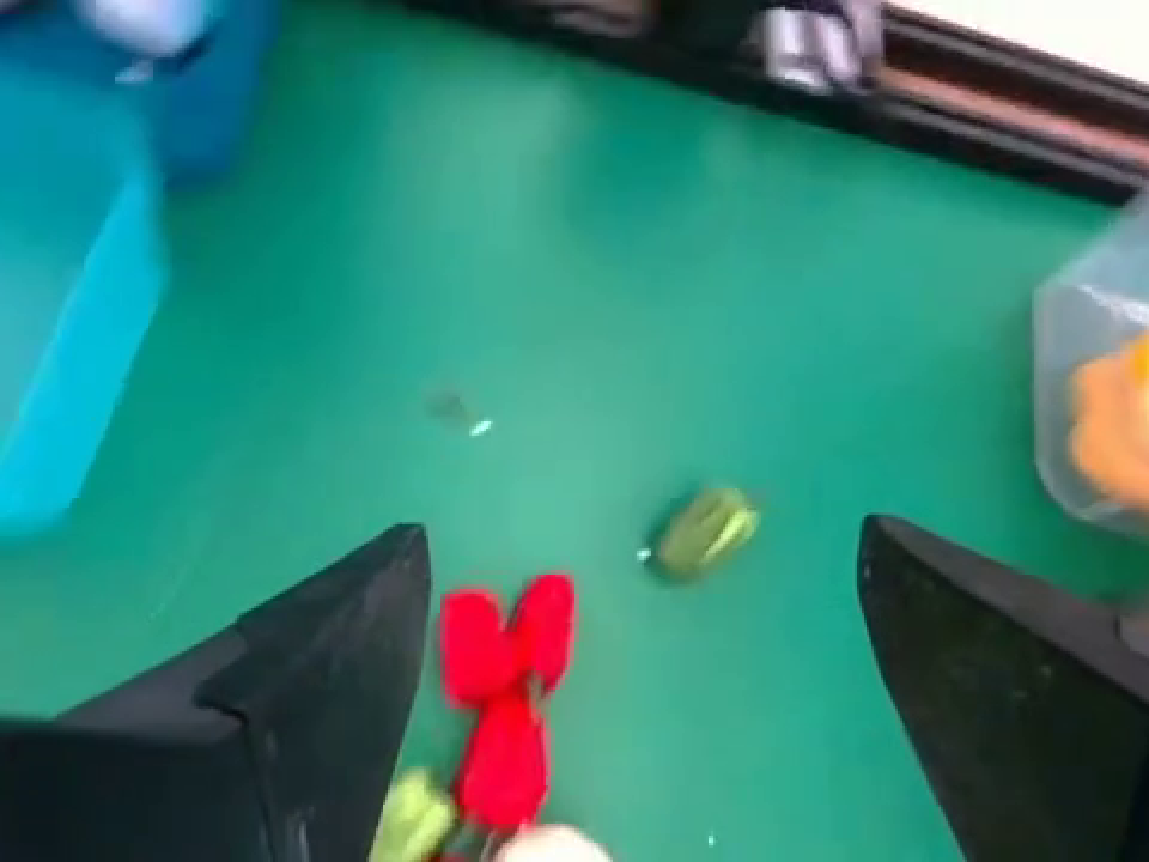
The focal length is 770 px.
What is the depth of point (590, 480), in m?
0.294
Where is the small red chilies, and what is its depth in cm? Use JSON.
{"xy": [501, 683], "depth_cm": 25.5}
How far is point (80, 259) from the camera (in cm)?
27.3
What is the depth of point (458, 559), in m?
0.273
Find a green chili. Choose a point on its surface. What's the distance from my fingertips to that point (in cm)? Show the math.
Where the fingertips would meet: at (628, 561), depth ≈ 10.9 cm
Green chili: at (702, 532), depth ≈ 28.0 cm
Forward = object depth - fingertip depth = 28.0 - 10.9 = 17.1 cm
Right of the fingertips ≈ 4.4 cm
Down from the fingertips ≈ 1.9 cm
Distance = √(forward² + right² + down²) = √(17.1² + 4.4² + 1.9²) = 17.8 cm
